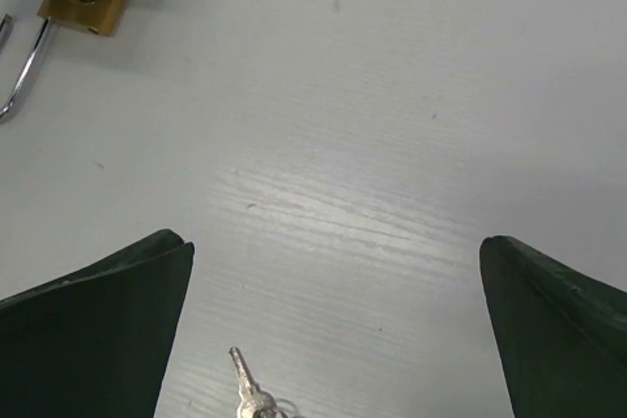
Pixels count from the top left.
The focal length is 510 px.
Operator: how far to the brass padlock at (81, 5) from the fingertips
Robot: around 28.7 centimetres
Operator: Estimate how far the curved steel shackle sits to the left or right of the gripper tips.
Robot: 22.1 centimetres to the left
Operator: Should you shift left or right to be lined up with the key at (256, 410)?
Robot: left
Operator: gripper pushed 9 centimetres where it points... still short of the curved steel shackle? True or false?
Robot: true
